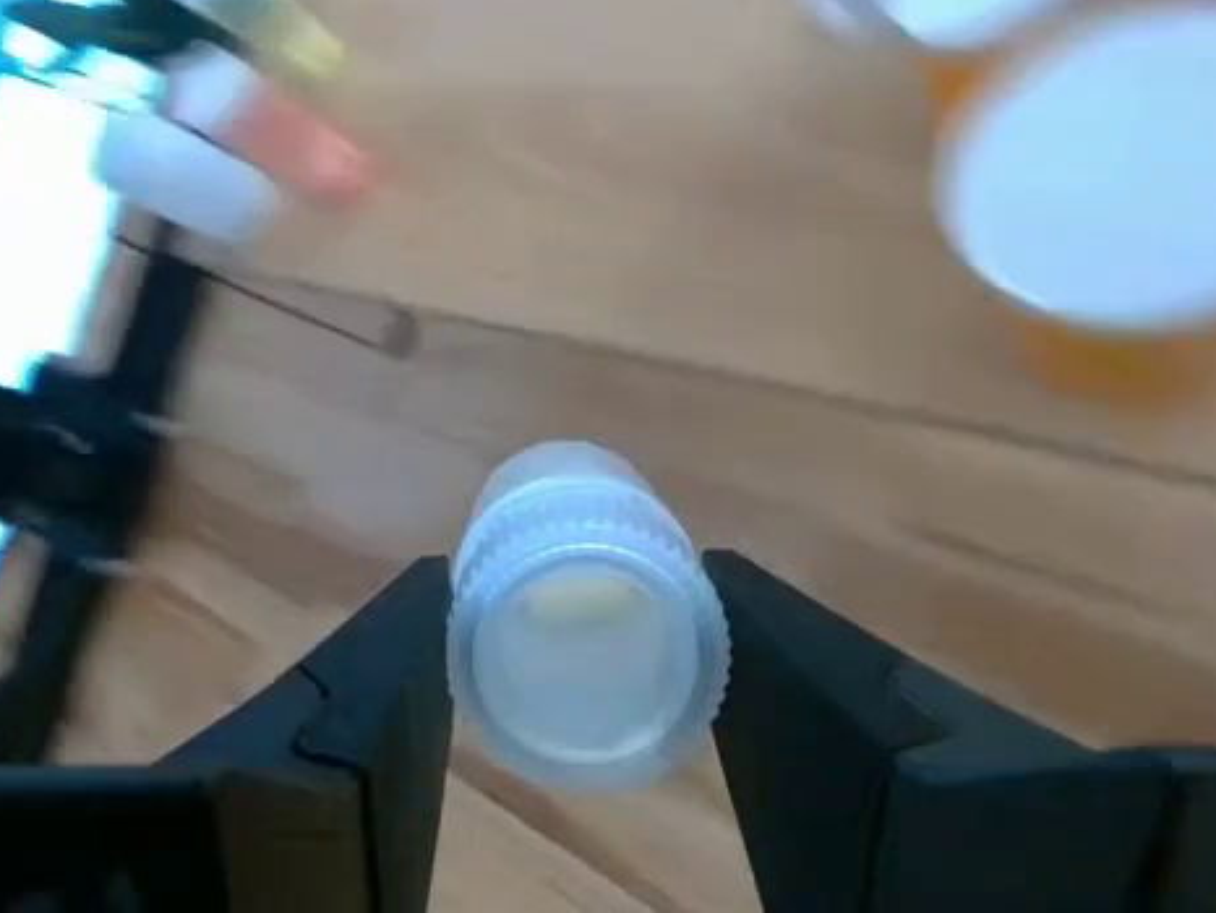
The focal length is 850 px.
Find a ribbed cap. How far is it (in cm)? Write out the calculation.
Position in the image: (591, 538)
Opposite edges: (450, 615), (724, 615)
Size in the image = 724 - 450 = 274 px
True size ≈ 2.8 cm
Distance = focal length · true size / size in the image = 850 · 2.8 / 274 = 8.7 cm
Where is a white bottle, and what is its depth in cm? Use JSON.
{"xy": [580, 624], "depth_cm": 8.5}
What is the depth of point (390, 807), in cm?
6.8
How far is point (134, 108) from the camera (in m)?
0.307
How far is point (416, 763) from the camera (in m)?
0.078
